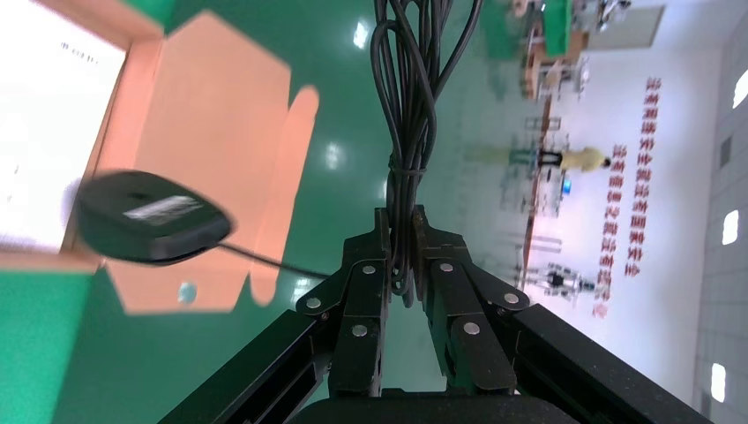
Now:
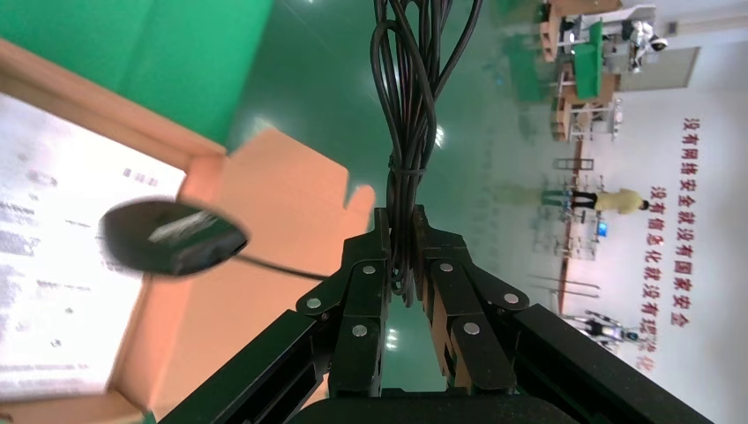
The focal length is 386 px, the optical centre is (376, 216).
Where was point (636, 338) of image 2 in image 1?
[593, 289]
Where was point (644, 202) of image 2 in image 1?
[606, 160]
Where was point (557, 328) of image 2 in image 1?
on the gripper
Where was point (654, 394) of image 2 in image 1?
on the gripper
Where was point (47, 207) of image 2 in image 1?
out of view
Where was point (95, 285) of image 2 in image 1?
[39, 152]
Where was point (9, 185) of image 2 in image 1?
out of view
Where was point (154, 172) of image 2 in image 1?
[93, 51]
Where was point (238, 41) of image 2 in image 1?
out of view
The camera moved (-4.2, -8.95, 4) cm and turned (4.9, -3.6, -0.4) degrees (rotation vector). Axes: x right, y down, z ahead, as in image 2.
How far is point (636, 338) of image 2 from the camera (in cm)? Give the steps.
In image 1: (593, 289)
Lens distortion: small
Corrected for the turn = (593, 289) rotated by (-4.9, 3.6, 0.4) degrees = (630, 329)
Disparity in y = 329 − 338 = -9 px, too small to triangulate
Depth by eye ≈ 389.3 cm
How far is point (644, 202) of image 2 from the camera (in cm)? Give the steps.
In image 1: (606, 160)
Lens distortion: small
Corrected for the turn = (606, 160) rotated by (-4.9, 3.6, 0.4) degrees = (638, 194)
Disparity in y = 194 − 202 = -8 px, too small to triangulate
Depth by eye ≈ 393.5 cm
